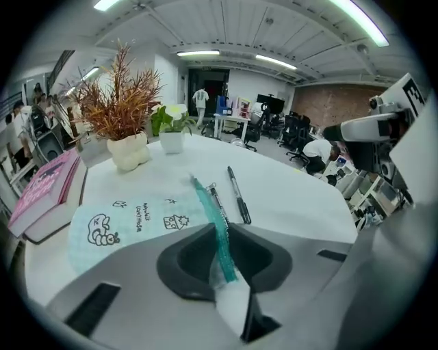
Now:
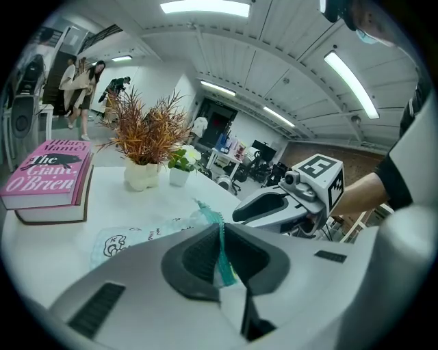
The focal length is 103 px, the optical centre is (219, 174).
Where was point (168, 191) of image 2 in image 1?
[164, 162]
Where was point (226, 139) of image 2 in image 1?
[226, 100]
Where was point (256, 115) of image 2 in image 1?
[251, 68]
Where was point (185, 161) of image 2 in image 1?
[169, 119]
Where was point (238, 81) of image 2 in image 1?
[217, 38]
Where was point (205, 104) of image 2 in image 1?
[192, 75]
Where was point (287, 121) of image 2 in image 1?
[286, 64]
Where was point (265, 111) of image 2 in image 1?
[260, 60]
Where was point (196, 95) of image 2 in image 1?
[178, 70]
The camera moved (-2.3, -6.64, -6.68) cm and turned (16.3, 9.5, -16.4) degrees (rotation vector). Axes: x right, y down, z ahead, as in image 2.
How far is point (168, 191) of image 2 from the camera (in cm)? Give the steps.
In image 1: (164, 162)
Lens distortion: small
With the camera's turn undone = (164, 162) rotated by (-16.3, -9.5, 16.4) degrees = (143, 172)
Parallax in x = 143 - 168 = -25 px
Pixels from centre = 143 - 219 = -76 px
Depth = (focal length * move right - pixels from centre * move ahead) / parallax = (103 * (-2.3) - (-76) * (-6.68)) / (-25) = (-236.9 - 507.68) / (-25) = -744.58 / (-25) = 29.8 cm
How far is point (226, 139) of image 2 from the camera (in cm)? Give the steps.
In image 1: (226, 100)
Lens distortion: too large to triangulate
Depth by eye ≈ 179.1 cm
